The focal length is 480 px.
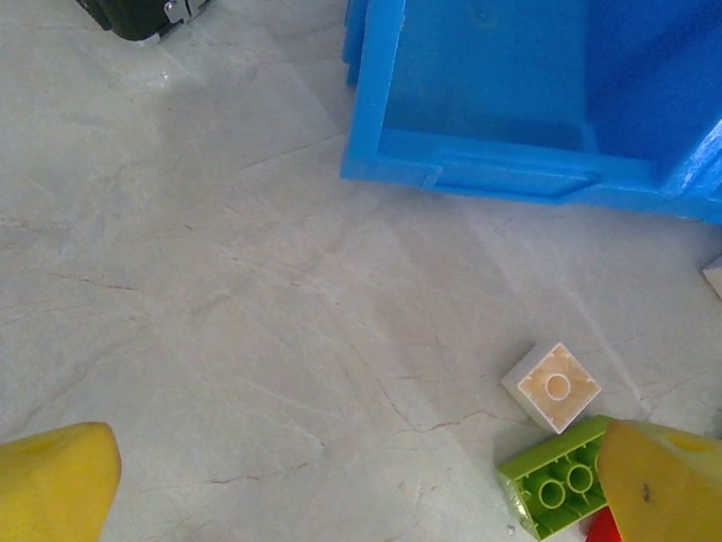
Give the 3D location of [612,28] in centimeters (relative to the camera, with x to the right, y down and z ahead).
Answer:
(13.8, -13.3, 26.2)

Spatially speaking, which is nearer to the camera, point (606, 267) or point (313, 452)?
point (313, 452)

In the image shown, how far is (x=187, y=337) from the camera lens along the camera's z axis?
23.1 centimetres

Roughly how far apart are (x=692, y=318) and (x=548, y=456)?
0.403ft

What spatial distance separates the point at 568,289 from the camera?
0.263m

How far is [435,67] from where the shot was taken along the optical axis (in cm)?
26.5

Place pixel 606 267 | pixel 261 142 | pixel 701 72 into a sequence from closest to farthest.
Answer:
pixel 701 72 → pixel 261 142 → pixel 606 267

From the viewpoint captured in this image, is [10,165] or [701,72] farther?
[10,165]

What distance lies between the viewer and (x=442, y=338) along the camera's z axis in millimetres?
250

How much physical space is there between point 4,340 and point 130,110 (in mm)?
126

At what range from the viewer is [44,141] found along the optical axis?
23.2 centimetres

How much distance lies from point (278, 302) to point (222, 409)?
0.189 feet

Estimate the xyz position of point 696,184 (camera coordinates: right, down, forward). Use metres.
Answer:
(0.147, -0.038, 0.211)

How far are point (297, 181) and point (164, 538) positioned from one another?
182 millimetres

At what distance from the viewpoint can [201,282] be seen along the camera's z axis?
235mm

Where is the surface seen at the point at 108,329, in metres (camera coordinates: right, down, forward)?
(-0.121, 0.028, 0.226)

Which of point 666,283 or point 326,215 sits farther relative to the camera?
point 666,283

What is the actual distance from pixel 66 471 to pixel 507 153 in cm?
18.9

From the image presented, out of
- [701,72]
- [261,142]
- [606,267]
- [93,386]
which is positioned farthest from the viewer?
[606,267]

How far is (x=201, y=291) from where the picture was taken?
235mm

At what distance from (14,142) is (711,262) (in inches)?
14.98

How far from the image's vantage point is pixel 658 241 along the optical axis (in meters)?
0.275

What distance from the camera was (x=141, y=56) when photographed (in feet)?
0.800
